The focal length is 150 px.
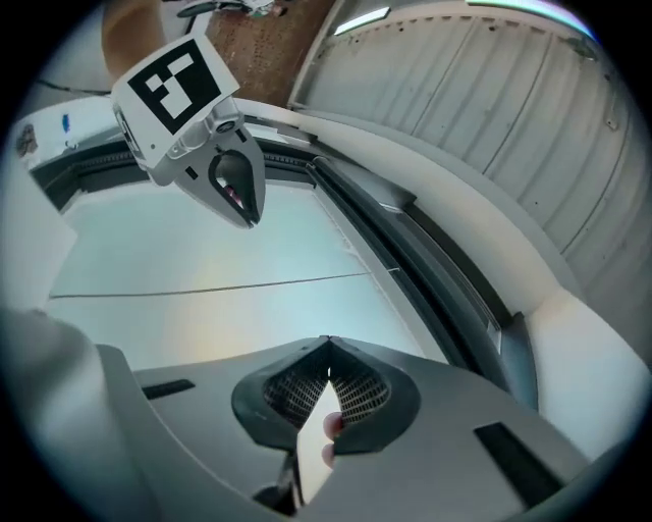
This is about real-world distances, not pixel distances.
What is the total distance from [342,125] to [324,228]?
5.426ft

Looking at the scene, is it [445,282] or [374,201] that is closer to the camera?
[445,282]

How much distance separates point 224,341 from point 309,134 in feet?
7.426

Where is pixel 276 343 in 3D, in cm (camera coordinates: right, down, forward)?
(-6.3, 9.7, 16.5)

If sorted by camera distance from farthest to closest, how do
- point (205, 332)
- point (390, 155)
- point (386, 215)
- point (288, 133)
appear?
1. point (288, 133)
2. point (390, 155)
3. point (386, 215)
4. point (205, 332)

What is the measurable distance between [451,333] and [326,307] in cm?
18.7

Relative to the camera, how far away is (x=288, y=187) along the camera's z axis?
44.5 cm

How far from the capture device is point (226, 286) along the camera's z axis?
0.599 ft

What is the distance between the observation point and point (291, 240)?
0.976 ft

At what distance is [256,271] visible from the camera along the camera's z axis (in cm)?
21.8

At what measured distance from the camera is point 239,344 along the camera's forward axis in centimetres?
14.6

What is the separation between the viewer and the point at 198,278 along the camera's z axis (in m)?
0.169

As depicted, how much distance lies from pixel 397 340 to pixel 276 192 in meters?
0.460

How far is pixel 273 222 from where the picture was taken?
31.0 centimetres

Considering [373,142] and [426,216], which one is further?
[373,142]

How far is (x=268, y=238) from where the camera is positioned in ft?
0.902

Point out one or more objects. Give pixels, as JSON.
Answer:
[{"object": "corrugated ceiling", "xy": [490, 92]}]

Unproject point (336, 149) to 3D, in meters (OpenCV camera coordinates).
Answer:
(0.081, -1.202, 1.421)
